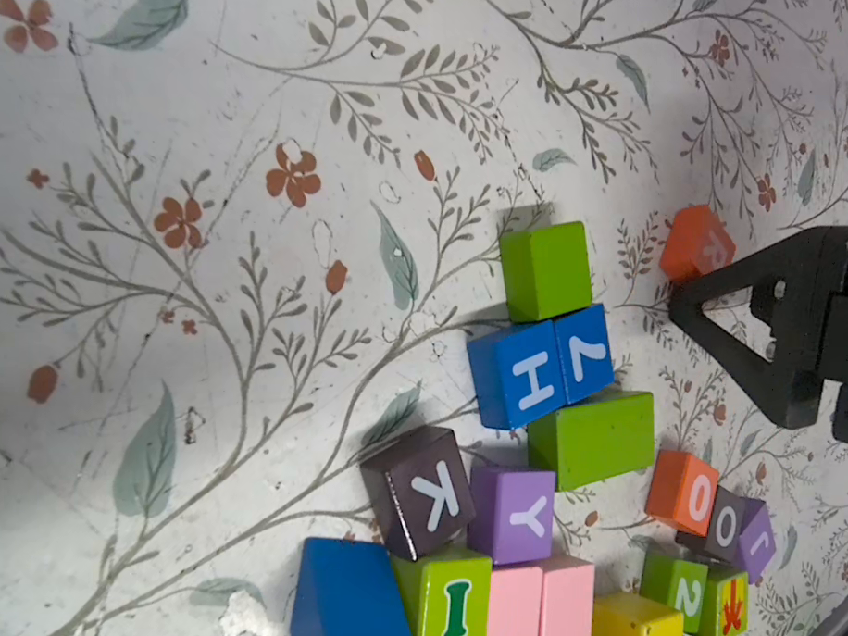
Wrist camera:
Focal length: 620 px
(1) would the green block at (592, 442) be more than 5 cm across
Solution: No
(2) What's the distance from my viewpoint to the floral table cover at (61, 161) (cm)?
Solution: 14.9
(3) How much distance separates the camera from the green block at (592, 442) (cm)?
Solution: 24.2
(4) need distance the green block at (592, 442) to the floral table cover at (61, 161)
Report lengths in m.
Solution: 0.190
